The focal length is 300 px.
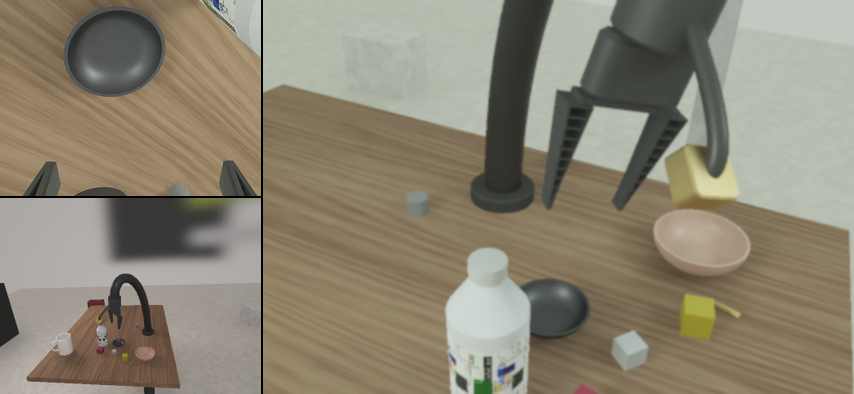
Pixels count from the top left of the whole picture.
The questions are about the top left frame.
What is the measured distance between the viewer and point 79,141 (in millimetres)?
332

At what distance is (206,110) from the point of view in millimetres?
346

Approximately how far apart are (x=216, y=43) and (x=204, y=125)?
0.369ft

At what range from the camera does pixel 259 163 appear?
1.454 feet

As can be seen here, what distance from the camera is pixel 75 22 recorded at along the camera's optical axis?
0.812 feet

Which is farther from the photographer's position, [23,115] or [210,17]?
[23,115]

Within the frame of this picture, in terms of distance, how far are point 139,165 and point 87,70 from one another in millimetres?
164

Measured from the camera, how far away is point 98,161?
14.13 inches

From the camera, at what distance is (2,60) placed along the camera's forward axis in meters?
0.254

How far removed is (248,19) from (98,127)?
0.689 feet

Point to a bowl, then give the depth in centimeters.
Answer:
[114, 51], 26.7 centimeters

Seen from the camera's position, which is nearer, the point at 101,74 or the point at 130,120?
the point at 101,74

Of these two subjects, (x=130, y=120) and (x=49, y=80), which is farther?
(x=130, y=120)

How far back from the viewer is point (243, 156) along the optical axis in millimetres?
421

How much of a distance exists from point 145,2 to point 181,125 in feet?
0.521

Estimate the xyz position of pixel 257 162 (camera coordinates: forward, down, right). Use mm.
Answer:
(440, 97, 191)

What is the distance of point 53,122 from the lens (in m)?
0.307

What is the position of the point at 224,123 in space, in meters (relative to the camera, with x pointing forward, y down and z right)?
(0.367, 0.032, 0.117)
